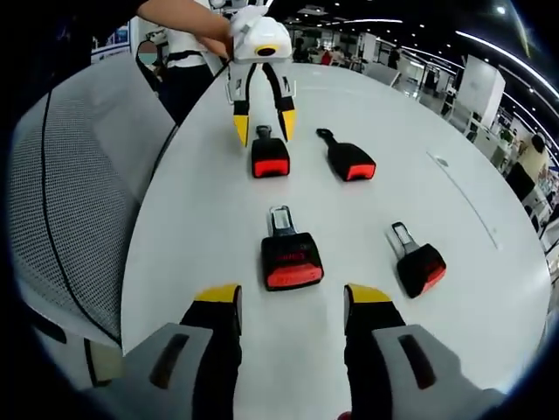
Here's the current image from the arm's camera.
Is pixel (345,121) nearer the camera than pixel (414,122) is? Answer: yes
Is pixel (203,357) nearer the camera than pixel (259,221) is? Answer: yes
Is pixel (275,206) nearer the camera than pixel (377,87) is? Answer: yes
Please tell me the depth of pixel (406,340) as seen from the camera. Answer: about 47 millimeters
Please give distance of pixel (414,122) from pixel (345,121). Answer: about 324 millimeters
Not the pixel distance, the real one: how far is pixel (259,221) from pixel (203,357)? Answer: about 159 millimeters
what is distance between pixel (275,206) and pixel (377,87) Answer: about 1036 millimeters
